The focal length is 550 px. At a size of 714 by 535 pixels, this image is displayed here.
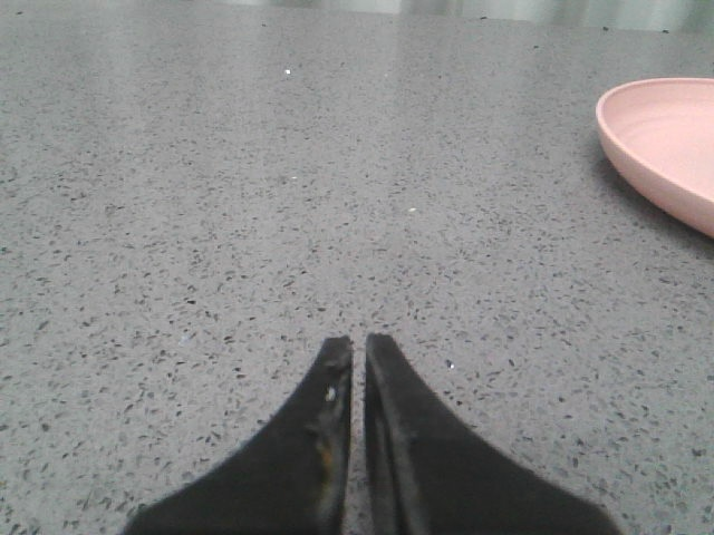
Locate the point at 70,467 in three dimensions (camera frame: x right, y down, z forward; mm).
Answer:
(-73, 57, 142)

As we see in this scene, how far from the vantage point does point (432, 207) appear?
0.256m

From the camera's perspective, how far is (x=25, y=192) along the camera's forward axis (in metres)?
0.249

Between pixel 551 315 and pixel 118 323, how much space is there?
0.492ft

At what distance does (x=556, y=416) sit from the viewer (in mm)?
163

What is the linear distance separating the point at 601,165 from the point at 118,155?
25.5cm

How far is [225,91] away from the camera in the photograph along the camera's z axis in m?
0.365

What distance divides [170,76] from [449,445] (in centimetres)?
37.1

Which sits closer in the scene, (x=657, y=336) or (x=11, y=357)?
(x=11, y=357)

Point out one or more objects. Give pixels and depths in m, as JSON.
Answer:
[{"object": "grey speckled table", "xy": [222, 201], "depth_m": 0.251}, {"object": "pink plate", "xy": [659, 144], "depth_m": 0.317}]

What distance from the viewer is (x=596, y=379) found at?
6.91 inches

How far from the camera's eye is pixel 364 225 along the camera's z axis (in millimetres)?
241

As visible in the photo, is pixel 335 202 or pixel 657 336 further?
pixel 335 202

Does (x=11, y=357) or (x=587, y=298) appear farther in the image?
(x=587, y=298)

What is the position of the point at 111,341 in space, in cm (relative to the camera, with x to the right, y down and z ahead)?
(-7.9, 3.1, 17.8)

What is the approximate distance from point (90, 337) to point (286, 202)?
0.104 m

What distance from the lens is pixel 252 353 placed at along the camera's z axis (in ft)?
0.579

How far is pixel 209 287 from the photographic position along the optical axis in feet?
0.663
